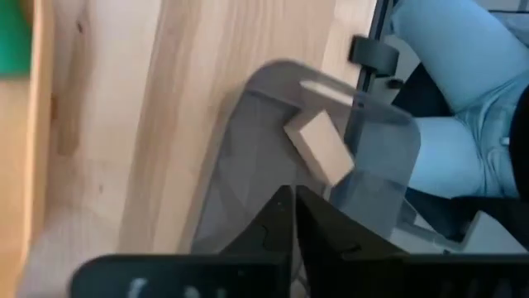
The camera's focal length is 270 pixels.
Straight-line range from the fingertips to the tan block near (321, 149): 11.7cm.
